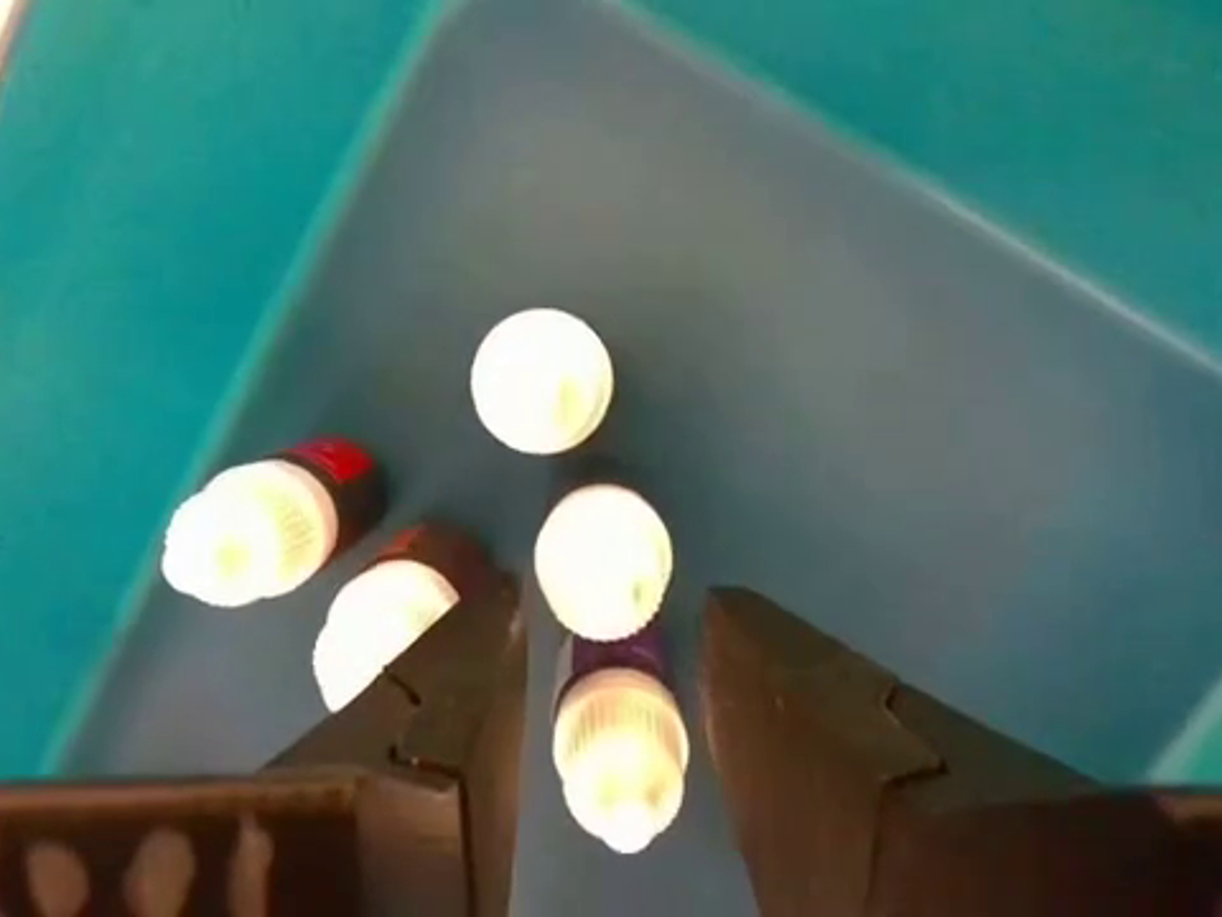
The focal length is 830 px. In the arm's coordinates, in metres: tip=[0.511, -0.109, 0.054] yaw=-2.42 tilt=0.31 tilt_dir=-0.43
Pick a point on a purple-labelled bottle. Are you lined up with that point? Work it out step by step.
Purple-labelled bottle: at (617, 739)
Going straight down, the gripper lands at: (622, 611)
Gap right in the image ≈ 0.000 m
Gap up in the image ≈ -0.013 m
Image right, in the arm's axes = (cos(yaw), sin(yaw)) = (cos(-2.42), sin(-2.42)) = (-0.751, -0.661)
Image up, in the arm's axes = (-sin(yaw), cos(yaw)) = (0.661, -0.751)
Move = gap right × image right + gap up × image up = 0.000 × (-0.751, -0.661) + (-0.013) × (0.661, -0.751) = (-0.009, 0.010) m
New position = tip + move = (0.511, -0.109) + (-0.009, 0.010) = (0.502, -0.099) m
Distance to move = √((-0.009)² + 0.010²) = 0.013 m
Lined up (within 0.02 m)? 0.013 < 0.02, so yes
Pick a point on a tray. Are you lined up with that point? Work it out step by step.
Tray: at (1050, 408)
Going straight down, the gripper lands at: (622, 611)
Gap right in the image ≈ 0.066 m
Gap up in the image ≈ 0.027 m
Image right, in the arm's axes = (cos(yaw), sin(yaw)) = (cos(-2.42), sin(-2.42)) = (-0.751, -0.661)
Image up, in the arm's axes = (-sin(yaw), cos(yaw)) = (0.661, -0.751)
Move = gap right × image right + gap up × image up = 0.066 × (-0.751, -0.661) + 0.027 × (0.661, -0.751) = (-0.032, -0.064) m
New position = tip + move = (0.511, -0.109) + (-0.032, -0.064) = (0.479, -0.173) m
Distance to move = √((-0.032)² + (-0.064)²) = 0.072 m
Lined up (within 0.02 m)? 0.072 ≥ 0.02, so no
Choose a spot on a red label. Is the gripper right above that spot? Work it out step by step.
Red label: at (332, 459)
Going straight down, the gripper lands at: (622, 611)
Gap right in the image ≈ -0.044 m
Gap up in the image ≈ 0.020 m
Image right, in the arm's axes = (cos(yaw), sin(yaw)) = (cos(-2.42), sin(-2.42)) = (-0.751, -0.661)
Image up, in the arm's axes = (-sin(yaw), cos(yaw)) = (0.661, -0.751)
Move = gap right × image right + gap up × image up = -0.044 × (-0.751, -0.661) + 0.020 × (0.661, -0.751) = (0.046, 0.014) m
New position = tip + move = (0.511, -0.109) + (0.046, 0.014) = (0.557, -0.095) m
Distance to move = √(0.046² + 0.014²) = 0.048 m
Lined up (within 0.02 m)? 0.048 ≥ 0.02, so no
